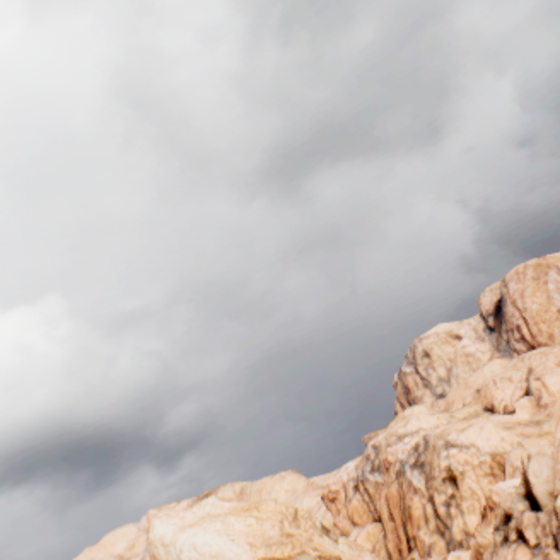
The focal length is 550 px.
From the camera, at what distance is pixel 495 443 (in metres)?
66.0

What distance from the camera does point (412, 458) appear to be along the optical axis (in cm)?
7444

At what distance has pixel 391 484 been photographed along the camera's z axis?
254ft

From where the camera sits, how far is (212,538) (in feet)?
192

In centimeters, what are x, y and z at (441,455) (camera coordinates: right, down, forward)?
(2040, 2088, 6908)

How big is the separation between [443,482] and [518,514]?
43.3 meters

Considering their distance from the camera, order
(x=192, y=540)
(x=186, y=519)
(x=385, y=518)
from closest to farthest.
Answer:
(x=192, y=540) < (x=186, y=519) < (x=385, y=518)

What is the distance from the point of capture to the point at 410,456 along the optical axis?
74.9 metres

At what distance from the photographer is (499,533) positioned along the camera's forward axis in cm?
2781

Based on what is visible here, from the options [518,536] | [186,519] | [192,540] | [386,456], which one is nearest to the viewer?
[518,536]

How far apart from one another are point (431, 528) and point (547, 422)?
19.8 m

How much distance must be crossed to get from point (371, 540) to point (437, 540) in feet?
60.7

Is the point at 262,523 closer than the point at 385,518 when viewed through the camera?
Yes

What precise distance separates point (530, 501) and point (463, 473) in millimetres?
41495

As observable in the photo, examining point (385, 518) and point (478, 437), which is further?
point (385, 518)

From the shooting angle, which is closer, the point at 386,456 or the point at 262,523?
the point at 262,523

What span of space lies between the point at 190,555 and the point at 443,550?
27.8 meters

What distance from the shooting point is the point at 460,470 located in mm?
66476

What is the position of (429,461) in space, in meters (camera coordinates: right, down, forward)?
(19.41, 22.16, 71.05)

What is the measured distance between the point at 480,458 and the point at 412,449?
11303mm

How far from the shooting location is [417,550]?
68.4 meters

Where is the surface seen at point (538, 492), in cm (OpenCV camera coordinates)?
(1205, 958, 2537)

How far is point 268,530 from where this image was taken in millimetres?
59202
